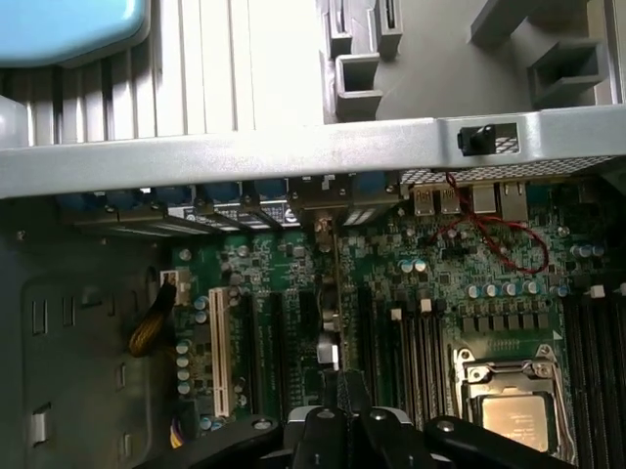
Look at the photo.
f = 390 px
Tell me which of the spot at pixel 443,100 and the spot at pixel 140,150 sits nearer to the lens.
(a) the spot at pixel 443,100 (b) the spot at pixel 140,150

(b)

closest to cam between the spot at pixel 346,14 and the spot at pixel 180,438?
(a) the spot at pixel 180,438 (b) the spot at pixel 346,14

(a)

Is the spot at pixel 286,330 more distant from the camera than 20 cm?
(a) Yes (b) No

(a)

what's the real distance the spot at pixel 180,438 to the spot at pixel 415,420
(a) 10.4 cm (b) 15.5 cm

(b)

Say the depth of the spot at pixel 86,43.
(a) 57.7 cm (b) 27.3 cm

(b)

In this photo, does the spot at pixel 415,420 lie less than 10 cm from the point the shot was taken from?
(a) Yes (b) No

(b)

